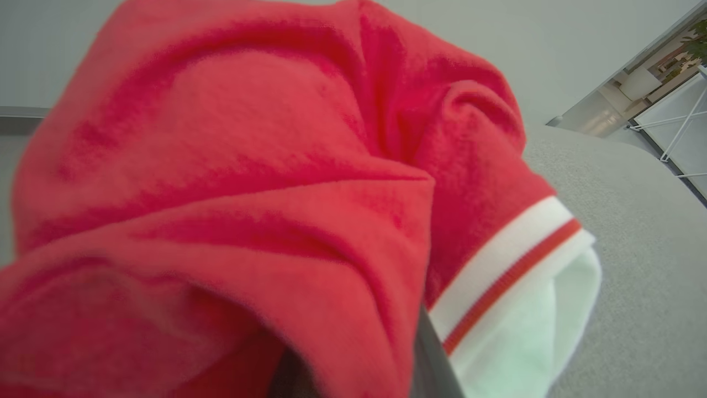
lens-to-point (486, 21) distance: 47.5 cm.
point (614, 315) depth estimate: 16.9 cm.
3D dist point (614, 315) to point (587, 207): 10.6 cm.
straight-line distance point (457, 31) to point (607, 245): 42.5 cm.
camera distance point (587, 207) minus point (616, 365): 9.4 cm.
